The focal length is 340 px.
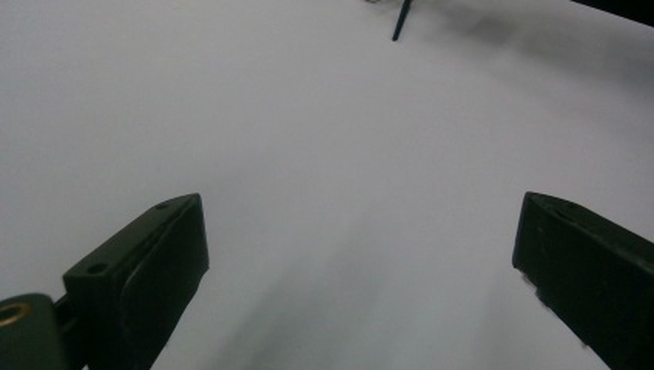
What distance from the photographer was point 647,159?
0.25 metres

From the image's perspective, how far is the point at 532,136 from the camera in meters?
0.25

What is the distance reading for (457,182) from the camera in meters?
0.21

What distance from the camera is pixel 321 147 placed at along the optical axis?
0.21 m

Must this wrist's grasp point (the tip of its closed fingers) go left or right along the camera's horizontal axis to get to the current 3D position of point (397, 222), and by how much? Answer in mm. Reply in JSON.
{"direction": "right", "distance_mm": 28}

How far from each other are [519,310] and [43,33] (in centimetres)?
36.5

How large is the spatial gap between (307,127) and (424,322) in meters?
0.14

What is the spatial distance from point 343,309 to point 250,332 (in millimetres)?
39

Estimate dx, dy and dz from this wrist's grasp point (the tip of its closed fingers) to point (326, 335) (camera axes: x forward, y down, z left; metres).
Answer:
(0.022, 0.054, 0.010)

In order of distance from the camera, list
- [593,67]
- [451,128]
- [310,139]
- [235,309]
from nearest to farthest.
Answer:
[235,309] < [310,139] < [451,128] < [593,67]

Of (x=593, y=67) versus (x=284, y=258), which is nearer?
(x=284, y=258)

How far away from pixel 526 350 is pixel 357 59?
0.795 feet

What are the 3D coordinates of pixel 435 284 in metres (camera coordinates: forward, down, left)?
(0.158, 0.047, -0.051)

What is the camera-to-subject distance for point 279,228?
0.17 meters

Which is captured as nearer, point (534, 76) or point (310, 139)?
point (310, 139)

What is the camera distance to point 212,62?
258 mm

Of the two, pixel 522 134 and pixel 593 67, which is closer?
pixel 522 134

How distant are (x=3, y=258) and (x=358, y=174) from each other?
169 mm

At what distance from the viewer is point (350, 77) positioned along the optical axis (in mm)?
270

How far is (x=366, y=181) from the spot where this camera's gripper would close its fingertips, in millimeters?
84

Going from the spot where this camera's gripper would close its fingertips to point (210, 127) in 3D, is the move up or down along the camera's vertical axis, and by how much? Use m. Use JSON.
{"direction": "up", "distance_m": 0.044}

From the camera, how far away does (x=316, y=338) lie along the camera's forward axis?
134 millimetres

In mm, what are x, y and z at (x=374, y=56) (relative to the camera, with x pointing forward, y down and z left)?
(300, -116, -42)

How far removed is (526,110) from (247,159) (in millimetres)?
231

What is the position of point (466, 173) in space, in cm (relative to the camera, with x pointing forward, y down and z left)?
(21.3, -0.8, -8.9)

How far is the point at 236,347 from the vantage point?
0.13 m

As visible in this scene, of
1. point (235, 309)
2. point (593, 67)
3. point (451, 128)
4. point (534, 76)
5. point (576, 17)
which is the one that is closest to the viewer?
point (235, 309)
